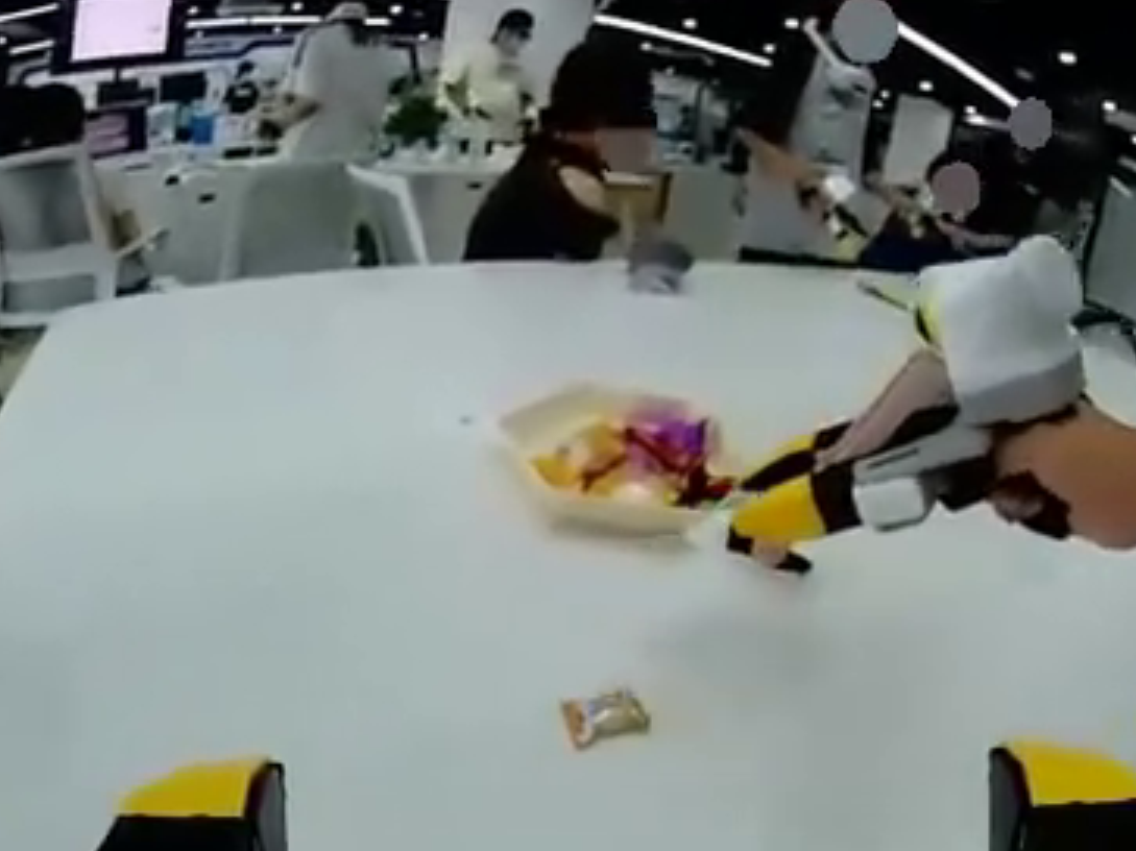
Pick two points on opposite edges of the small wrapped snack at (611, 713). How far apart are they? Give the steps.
True span ≈ 4.2 cm
Endpoints: (564, 727), (643, 705)
Span in pixels = √((643 − 564)² + (727 − 705)²) = 82 px
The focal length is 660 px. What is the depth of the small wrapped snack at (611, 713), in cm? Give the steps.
Depth = focal length × true span ÷ span in pixels = 660 × 4.2 ÷ 82 = 33.8 cm
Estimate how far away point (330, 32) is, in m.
1.747
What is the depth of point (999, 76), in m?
4.339
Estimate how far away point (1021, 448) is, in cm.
25.9
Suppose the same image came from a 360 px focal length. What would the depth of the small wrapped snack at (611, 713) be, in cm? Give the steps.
Depth = focal length × true span ÷ span in pixels = 360 × 4.2 ÷ 82 = 18.4 cm
